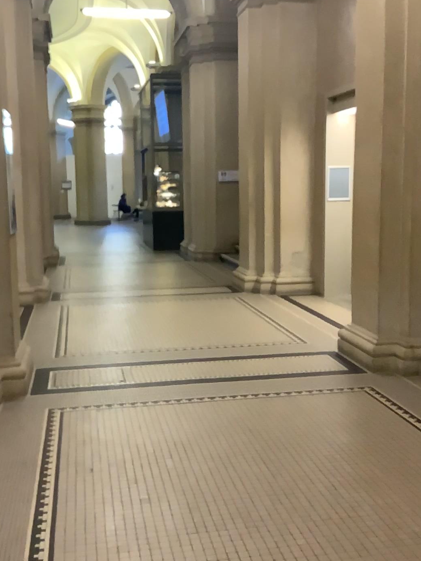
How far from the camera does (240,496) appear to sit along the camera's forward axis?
3227 millimetres

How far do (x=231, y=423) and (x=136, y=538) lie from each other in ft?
4.68

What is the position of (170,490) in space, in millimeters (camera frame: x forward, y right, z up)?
(3278, -202, -1047)

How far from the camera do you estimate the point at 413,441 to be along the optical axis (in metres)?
3.86

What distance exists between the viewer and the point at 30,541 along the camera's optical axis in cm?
280

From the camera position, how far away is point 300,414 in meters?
4.33

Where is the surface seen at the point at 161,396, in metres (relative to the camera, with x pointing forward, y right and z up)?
(4.67, -0.35, -0.83)

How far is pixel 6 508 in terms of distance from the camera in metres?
3.08

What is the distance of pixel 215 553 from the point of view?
2723 mm

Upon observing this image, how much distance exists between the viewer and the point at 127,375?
5.00 metres

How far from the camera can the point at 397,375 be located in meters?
4.99

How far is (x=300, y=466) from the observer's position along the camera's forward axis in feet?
11.7

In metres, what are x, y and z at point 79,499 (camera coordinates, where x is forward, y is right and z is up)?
(3.17, -0.64, -1.06)
